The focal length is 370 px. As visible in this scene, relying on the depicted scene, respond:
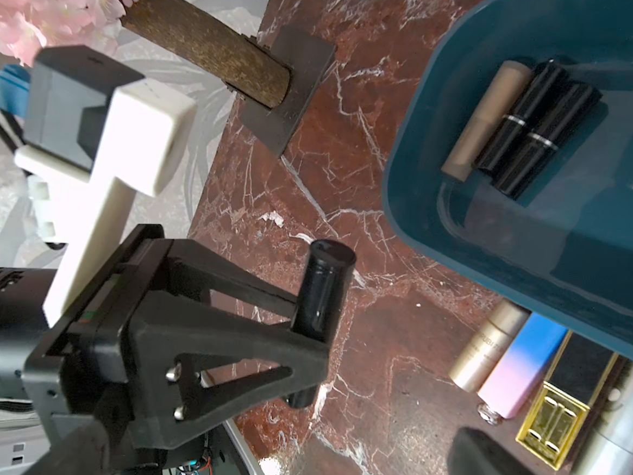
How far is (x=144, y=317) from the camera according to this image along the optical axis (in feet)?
0.416

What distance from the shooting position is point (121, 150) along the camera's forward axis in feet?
0.360

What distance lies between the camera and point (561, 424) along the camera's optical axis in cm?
22.4

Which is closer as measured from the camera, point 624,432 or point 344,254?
point 344,254

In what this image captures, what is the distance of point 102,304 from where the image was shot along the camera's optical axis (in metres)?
0.130

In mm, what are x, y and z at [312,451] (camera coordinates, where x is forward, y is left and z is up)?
(361, 6, -195)

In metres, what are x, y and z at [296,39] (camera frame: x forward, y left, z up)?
(0.506, 0.030, 0.256)

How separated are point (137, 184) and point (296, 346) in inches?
3.28

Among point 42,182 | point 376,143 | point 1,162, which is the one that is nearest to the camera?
point 42,182

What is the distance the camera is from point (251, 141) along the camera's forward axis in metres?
0.544

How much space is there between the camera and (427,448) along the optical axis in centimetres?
29.0

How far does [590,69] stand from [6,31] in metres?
0.433

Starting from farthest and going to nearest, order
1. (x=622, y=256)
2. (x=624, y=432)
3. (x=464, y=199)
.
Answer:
1. (x=464, y=199)
2. (x=622, y=256)
3. (x=624, y=432)

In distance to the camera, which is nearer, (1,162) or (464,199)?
(464,199)

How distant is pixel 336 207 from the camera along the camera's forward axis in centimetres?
40.0

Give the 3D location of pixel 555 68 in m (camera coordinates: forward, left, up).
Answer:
(0.262, -0.156, 0.104)

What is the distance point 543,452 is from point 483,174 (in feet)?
0.569

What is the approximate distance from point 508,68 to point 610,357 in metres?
0.186

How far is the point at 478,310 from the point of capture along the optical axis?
11.24 inches

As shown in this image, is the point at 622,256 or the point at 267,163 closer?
the point at 622,256

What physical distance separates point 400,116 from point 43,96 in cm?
31.7

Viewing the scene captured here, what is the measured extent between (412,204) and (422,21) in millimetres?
191

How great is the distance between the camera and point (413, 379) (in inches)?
12.13
